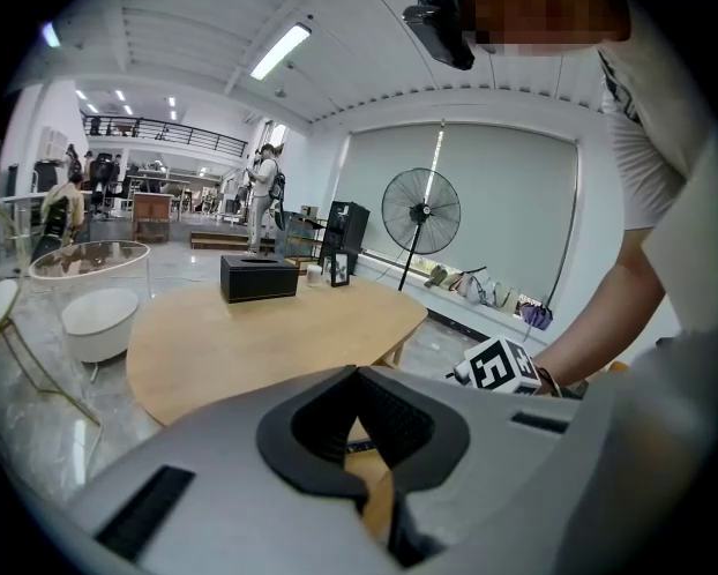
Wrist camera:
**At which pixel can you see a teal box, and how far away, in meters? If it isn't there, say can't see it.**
can't see it

**What's the z-distance of the black rectangular box at pixel column 257, row 276 from the camera (meters)? If it isn't there, say can't see it.**
0.42

